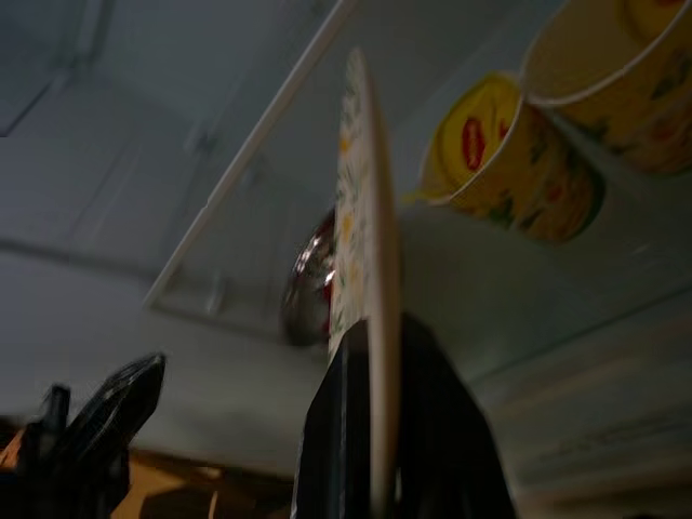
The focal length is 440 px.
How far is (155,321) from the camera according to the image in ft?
1.35

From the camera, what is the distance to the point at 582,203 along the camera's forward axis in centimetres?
28.2

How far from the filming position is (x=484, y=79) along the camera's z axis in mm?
282

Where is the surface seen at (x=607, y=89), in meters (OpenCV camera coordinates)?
(0.126, -0.079, 0.211)

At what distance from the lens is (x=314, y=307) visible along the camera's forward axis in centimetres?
49.3

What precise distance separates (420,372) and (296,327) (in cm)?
41.3

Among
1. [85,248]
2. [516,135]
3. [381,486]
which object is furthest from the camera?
[85,248]

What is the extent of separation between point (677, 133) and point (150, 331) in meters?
0.42

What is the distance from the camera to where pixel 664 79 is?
0.21 meters

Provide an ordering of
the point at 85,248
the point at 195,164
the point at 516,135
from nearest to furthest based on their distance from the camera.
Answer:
the point at 516,135 < the point at 85,248 < the point at 195,164

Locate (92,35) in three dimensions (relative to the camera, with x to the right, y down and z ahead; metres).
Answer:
(-0.293, -0.247, 0.498)

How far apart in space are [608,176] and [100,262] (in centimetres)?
42.9

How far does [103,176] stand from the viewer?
0.46 m

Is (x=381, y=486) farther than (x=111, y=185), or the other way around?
(x=111, y=185)

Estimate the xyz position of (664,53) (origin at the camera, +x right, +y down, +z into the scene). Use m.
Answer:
(0.144, -0.089, 0.198)

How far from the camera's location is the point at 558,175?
0.875 ft

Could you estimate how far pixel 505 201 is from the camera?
0.892 ft

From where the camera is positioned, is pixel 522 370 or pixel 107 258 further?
pixel 107 258

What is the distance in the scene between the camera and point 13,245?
37.4 centimetres

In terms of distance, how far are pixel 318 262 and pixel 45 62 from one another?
378 millimetres

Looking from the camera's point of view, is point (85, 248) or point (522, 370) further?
point (85, 248)

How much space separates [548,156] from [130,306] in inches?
14.58

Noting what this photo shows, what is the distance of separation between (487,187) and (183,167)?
388mm
